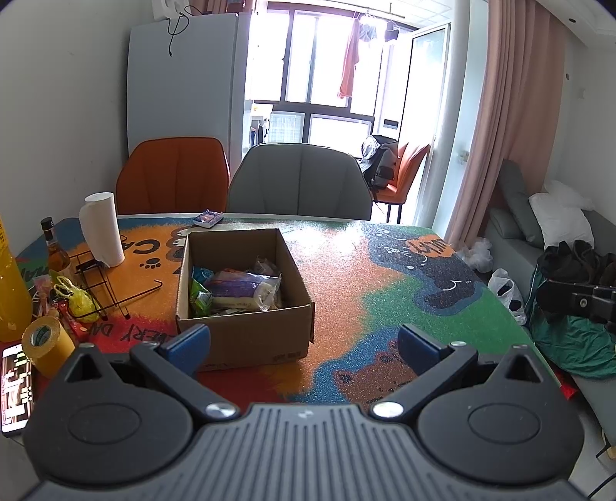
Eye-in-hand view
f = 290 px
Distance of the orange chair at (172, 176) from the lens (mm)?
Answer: 998 millimetres
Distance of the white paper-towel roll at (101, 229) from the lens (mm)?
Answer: 441 millimetres
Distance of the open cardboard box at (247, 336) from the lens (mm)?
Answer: 309 millimetres
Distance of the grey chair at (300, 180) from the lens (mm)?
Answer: 952 millimetres
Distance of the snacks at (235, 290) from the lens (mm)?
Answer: 375 millimetres
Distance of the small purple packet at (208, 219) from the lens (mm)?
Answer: 684 millimetres
